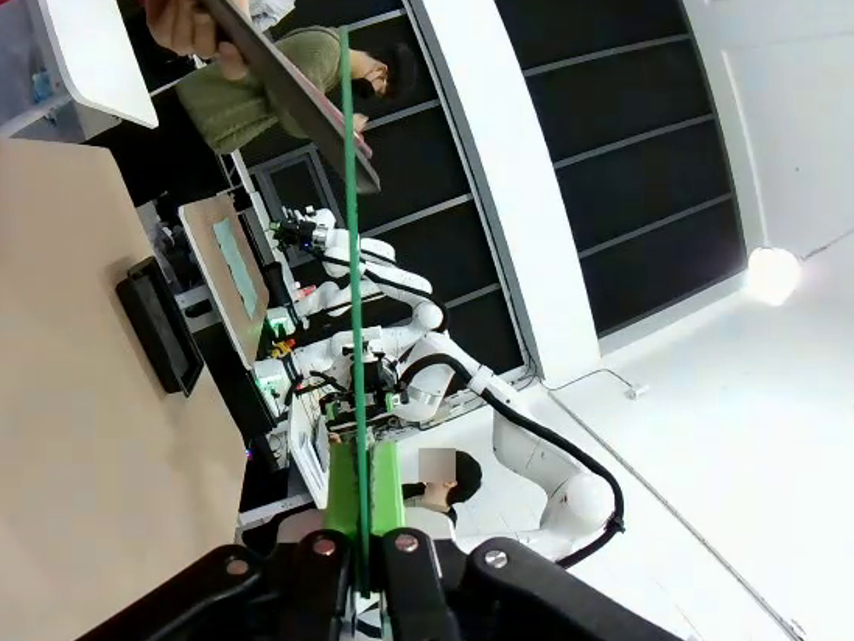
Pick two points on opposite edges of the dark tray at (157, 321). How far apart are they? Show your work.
True size ≈ 18.6 cm
Opposite edges: (132, 267), (191, 391)
Size in pixels = √((191 - 132)² + (391 - 267)²) = 137 px
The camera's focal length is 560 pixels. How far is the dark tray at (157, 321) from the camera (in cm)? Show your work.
Distance from the camera = focal length × true size / size in pixels = 560 × 18.6 / 137 = 76.0 cm
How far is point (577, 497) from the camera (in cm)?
88.7
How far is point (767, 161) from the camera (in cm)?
435.5
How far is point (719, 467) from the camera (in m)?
3.242
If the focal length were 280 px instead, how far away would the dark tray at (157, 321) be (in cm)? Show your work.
Distance from the camera = focal length × true size / size in pixels = 280 × 18.6 / 137 = 38.0 cm
